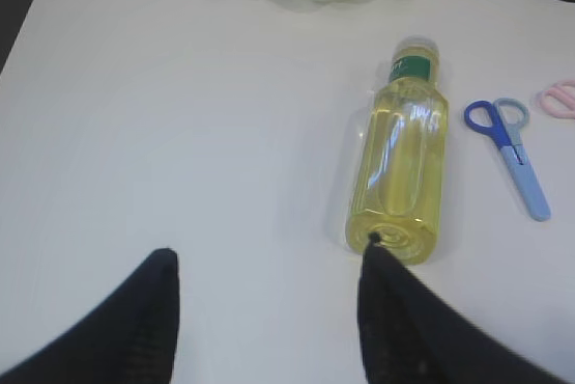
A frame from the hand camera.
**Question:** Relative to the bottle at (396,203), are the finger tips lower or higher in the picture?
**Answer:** Lower

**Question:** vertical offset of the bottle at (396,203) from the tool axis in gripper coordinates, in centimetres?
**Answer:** 8.5 centimetres down

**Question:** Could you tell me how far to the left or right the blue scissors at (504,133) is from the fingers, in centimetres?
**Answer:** 20.3 centimetres right

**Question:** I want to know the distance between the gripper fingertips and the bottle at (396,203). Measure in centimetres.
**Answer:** Roughly 24.6 centimetres

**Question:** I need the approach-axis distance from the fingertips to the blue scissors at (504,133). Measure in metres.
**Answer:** Roughly 0.315 metres

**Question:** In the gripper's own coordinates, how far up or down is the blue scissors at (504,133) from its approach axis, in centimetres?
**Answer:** 7.0 centimetres down

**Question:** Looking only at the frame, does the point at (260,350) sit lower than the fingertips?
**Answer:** Yes

